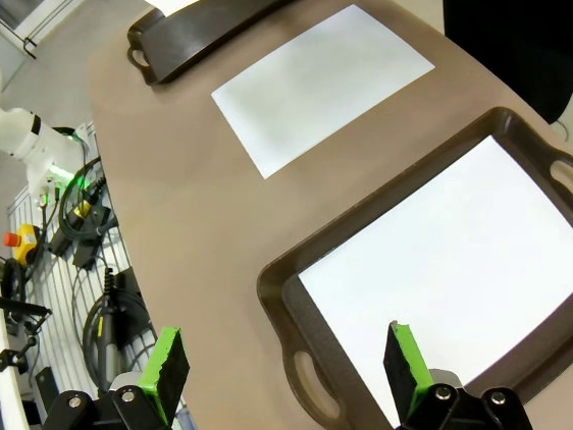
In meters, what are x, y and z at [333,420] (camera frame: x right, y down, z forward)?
(0.050, 0.215, 0.343)

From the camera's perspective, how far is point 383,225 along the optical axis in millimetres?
420

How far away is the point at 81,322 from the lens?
70.1 cm

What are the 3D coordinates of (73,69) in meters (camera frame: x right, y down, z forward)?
(-1.860, -1.285, 2.689)

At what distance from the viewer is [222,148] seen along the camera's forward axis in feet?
1.796

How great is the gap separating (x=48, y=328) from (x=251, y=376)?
631 millimetres

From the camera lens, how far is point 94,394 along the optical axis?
2.062ft

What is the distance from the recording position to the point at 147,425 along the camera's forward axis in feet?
0.268

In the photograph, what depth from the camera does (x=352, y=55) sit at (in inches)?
21.04

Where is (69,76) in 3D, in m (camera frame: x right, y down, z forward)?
(-1.882, -1.214, 2.672)

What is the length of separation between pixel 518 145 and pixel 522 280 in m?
0.169

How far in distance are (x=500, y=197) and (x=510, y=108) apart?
138mm

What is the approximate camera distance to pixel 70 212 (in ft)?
2.558

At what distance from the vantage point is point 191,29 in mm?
696

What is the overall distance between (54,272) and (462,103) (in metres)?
0.925

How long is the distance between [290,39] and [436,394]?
2.019 feet

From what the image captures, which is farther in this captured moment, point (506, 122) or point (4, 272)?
point (4, 272)

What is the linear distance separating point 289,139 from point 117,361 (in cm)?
50.5

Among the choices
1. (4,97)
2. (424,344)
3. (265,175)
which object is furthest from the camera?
(4,97)

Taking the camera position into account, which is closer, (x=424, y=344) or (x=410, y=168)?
(x=424, y=344)

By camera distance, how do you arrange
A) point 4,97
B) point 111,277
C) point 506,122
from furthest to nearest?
point 4,97 → point 111,277 → point 506,122

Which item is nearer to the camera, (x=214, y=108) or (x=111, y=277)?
(x=214, y=108)

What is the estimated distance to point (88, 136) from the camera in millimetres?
895
